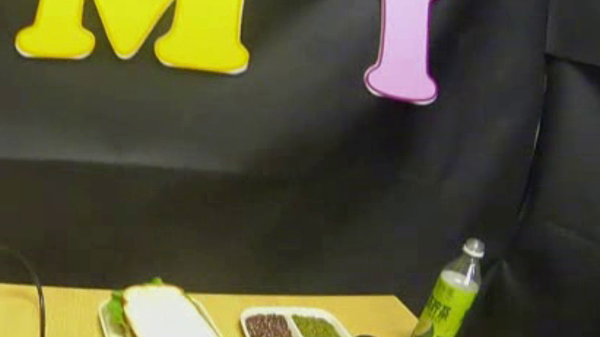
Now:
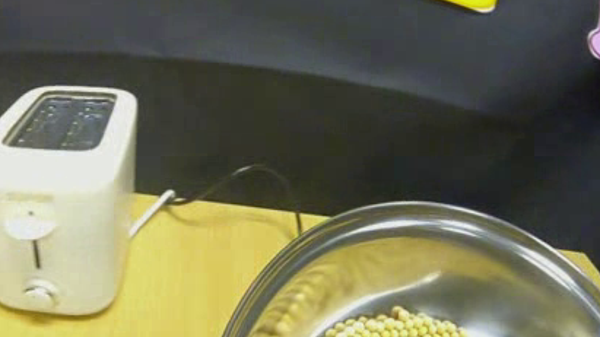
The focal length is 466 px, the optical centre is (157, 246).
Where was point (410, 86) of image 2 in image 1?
[160, 157]
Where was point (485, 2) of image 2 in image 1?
[236, 62]
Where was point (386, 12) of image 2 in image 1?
[130, 90]
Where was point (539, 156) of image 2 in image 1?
[327, 205]
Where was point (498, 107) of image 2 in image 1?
[263, 164]
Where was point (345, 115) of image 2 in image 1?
[97, 192]
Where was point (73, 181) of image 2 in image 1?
out of view
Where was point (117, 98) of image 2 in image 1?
out of view
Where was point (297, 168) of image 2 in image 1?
[61, 244]
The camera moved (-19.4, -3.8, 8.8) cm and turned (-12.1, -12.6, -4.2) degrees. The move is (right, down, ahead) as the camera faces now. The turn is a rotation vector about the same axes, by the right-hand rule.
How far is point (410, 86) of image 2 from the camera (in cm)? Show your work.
Same point in image 1: (160, 157)
Lens distortion: too large to triangulate
Depth ≈ 57.1 cm
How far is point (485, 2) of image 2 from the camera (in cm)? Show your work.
Same point in image 1: (236, 62)
Lens distortion: too large to triangulate
Depth ≈ 47.1 cm
